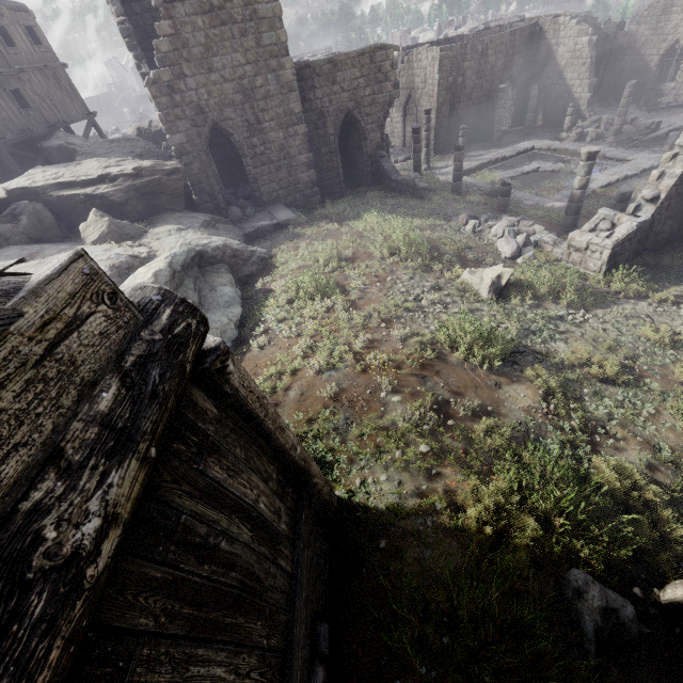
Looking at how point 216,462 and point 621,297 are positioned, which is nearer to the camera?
point 216,462

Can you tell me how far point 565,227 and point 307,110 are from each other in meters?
13.2

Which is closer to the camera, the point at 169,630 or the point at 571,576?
the point at 169,630

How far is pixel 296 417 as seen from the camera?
6078 mm

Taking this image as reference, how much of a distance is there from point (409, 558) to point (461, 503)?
988mm

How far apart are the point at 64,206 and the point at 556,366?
17.8m

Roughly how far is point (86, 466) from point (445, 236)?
44.2ft

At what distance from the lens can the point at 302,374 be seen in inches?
290

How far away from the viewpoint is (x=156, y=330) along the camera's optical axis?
1.75 m

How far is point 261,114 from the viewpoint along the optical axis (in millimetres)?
15234

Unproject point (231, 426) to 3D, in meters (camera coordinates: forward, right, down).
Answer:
(2.35, -0.76, 0.58)

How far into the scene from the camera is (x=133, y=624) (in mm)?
1355

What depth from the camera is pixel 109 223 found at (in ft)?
39.7

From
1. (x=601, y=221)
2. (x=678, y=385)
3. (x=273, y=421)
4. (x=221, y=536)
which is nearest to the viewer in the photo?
(x=221, y=536)

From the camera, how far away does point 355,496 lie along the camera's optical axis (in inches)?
189

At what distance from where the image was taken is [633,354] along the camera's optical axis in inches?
312

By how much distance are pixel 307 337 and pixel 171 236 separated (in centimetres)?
759

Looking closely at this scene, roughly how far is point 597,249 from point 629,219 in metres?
1.28

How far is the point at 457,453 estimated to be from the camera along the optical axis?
17.7ft

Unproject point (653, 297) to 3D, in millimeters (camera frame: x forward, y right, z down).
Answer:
(9953, 9098, -1291)

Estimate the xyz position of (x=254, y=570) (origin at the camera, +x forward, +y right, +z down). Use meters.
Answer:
(2.22, -0.56, 1.49)

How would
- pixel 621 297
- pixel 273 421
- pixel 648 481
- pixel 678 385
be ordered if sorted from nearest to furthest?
1. pixel 273 421
2. pixel 648 481
3. pixel 678 385
4. pixel 621 297

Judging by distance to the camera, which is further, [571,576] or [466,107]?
[466,107]
